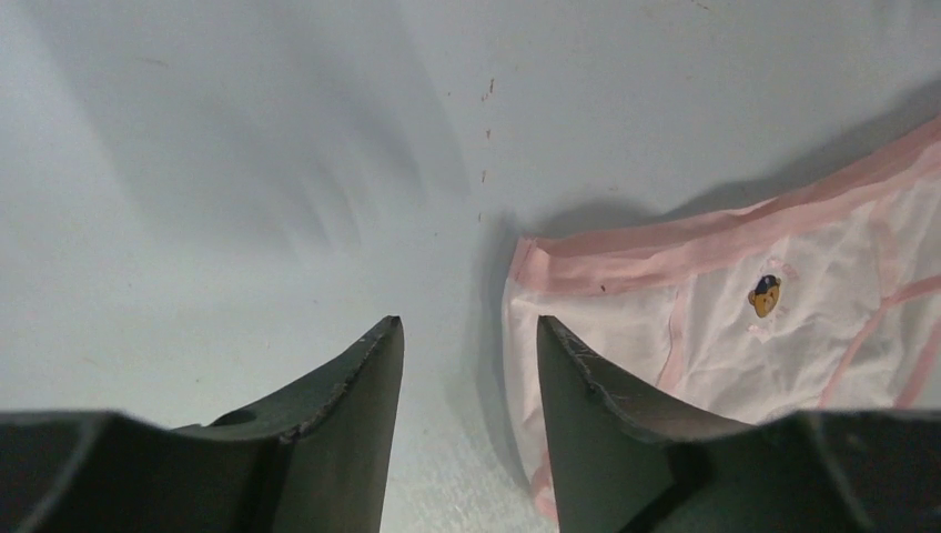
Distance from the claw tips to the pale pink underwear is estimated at 177 mm.
